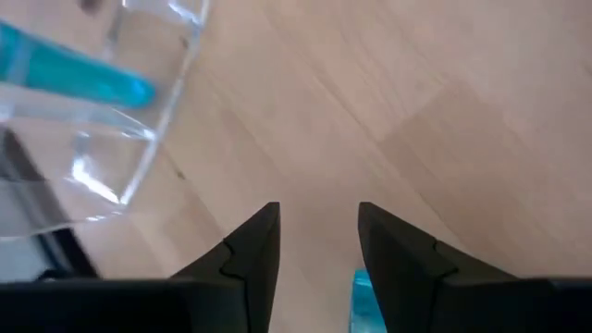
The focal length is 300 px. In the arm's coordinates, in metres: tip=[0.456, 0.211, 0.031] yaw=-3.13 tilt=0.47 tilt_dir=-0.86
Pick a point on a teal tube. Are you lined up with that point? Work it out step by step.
Teal tube: pixel (60, 72)
Where the gripper would land: (341, 201)
Offset right in the image ≈ -0.110 m
Offset up in the image ≈ 0.056 m
Image right, in the arm's axes = (cos(yaw), sin(yaw)) = (cos(-3.13), sin(-3.13)) = (-1.000, -0.012)
Image up, in the arm's axes = (-sin(yaw), cos(yaw)) = (0.012, -1.000)
Move = offset right × image right + offset up × image up = -0.110 × (-1.000, -0.012) + 0.056 × (0.012, -1.000) = (0.111, -0.055) m
Target = tip + move = (0.456, 0.211) + (0.111, -0.055) = (0.567, 0.156) m
Length of the move = √(0.111² + (-0.055)²) = 0.124 m
Lined up (within 0.02 m)? 0.124 ≥ 0.02, so no
